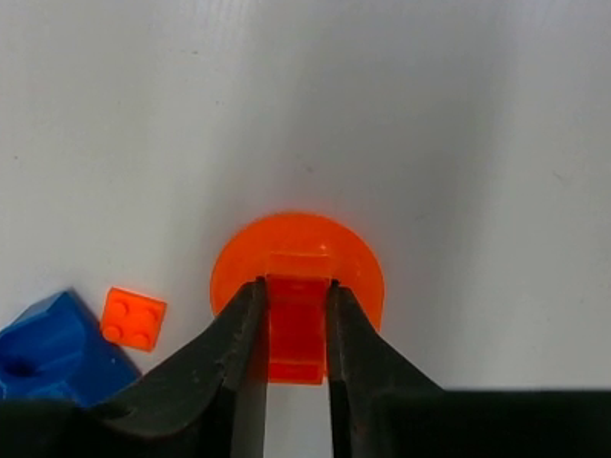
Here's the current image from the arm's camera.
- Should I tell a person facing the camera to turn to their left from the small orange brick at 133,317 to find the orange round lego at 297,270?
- yes
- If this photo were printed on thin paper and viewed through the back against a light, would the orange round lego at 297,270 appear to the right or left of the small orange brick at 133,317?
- left
